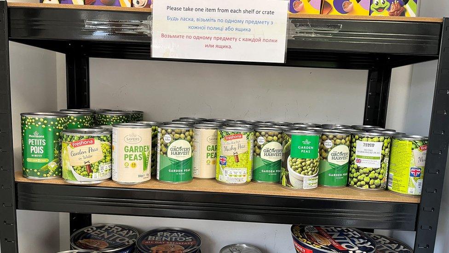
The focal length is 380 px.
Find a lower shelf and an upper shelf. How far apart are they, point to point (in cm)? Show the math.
Lower shelf: at (222, 202), depth ≈ 67.6 cm
Upper shelf: at (301, 35), depth ≈ 63.7 cm
Difference across the image ≈ 32.0 cm
Depth difference = 67.6 - 63.7 = 3.9 cm
Total distance = sqrt(difference across the image^2 + depth difference^2) = sqrt(32.0^2 + 3.9^2) = 32.2 cm
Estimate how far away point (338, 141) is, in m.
0.700
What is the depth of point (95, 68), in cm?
96.7
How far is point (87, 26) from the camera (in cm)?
64.0
